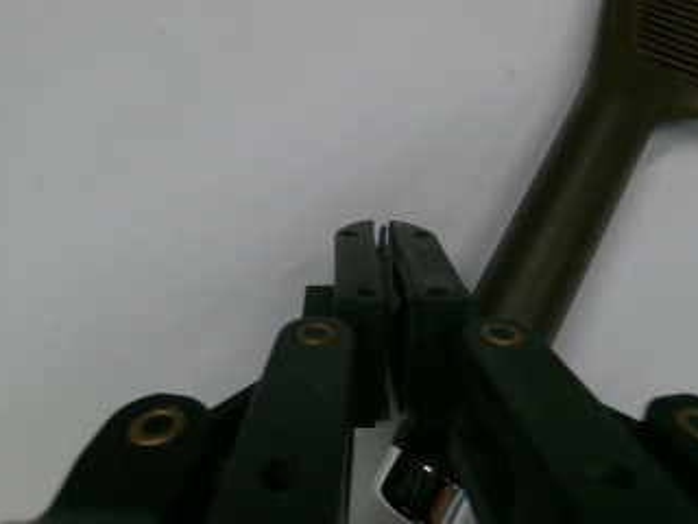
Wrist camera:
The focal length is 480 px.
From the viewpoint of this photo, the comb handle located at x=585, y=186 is 108 mm away.
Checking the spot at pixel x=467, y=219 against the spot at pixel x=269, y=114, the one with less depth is the spot at pixel x=467, y=219.
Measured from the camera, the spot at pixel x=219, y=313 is 125 mm away.
